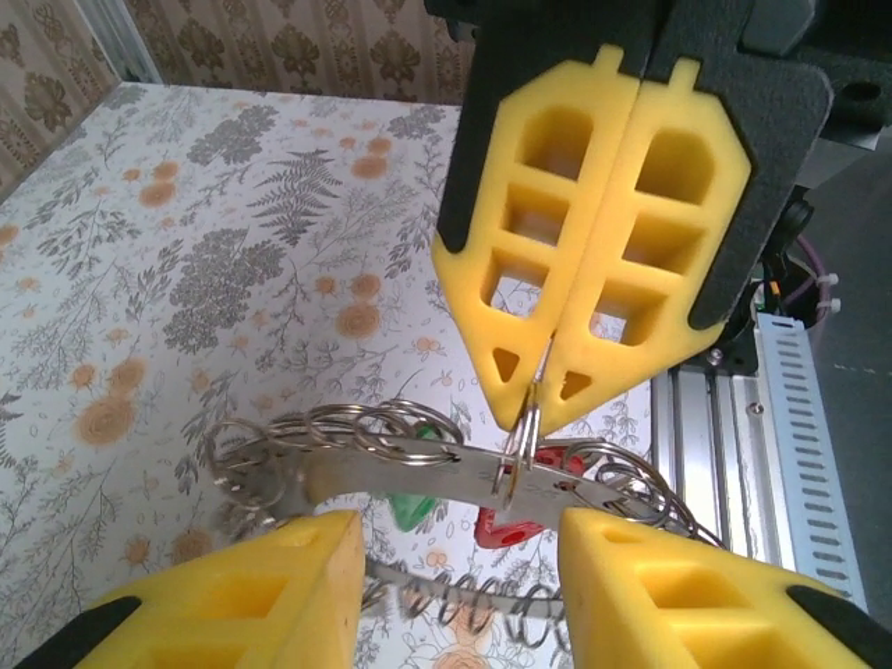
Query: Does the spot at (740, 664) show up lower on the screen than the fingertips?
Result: Yes.
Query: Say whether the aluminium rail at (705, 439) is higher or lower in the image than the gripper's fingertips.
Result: In the image, the aluminium rail at (705, 439) appears higher than the gripper's fingertips.
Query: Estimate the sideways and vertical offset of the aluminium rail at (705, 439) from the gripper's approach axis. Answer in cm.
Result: You'd move 19.2 centimetres to the right and 18.0 centimetres down.
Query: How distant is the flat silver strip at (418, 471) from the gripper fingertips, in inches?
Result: approx 0.9 inches
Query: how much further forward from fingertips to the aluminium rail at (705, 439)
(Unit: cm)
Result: That'd be 26.8 centimetres.
